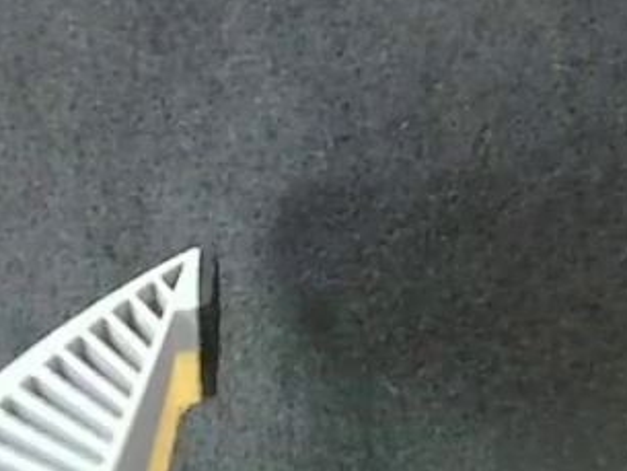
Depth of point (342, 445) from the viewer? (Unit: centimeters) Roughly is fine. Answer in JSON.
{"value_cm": 14}
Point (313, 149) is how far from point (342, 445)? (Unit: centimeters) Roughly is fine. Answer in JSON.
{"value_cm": 4}
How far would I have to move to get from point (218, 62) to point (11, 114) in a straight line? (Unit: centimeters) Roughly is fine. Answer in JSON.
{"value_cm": 3}
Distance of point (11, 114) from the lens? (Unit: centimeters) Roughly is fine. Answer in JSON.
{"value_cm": 14}
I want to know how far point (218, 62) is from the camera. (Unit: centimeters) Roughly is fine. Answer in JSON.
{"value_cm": 14}
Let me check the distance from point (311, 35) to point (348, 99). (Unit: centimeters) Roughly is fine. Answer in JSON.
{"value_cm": 1}
